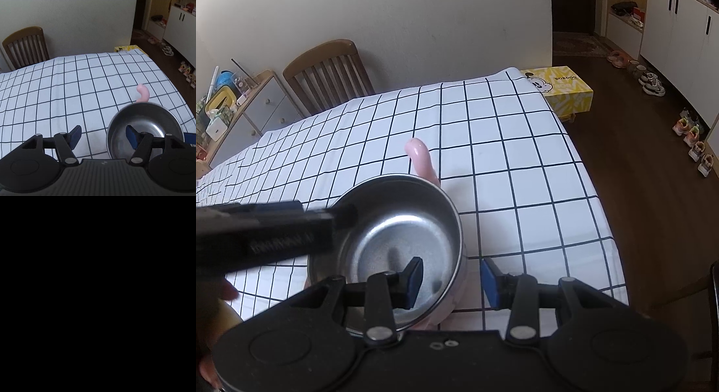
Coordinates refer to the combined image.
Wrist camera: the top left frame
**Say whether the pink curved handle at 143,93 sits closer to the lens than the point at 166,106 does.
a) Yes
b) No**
a

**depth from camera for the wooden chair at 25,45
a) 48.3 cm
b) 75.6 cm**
b

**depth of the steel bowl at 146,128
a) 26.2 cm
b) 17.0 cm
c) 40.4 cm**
b

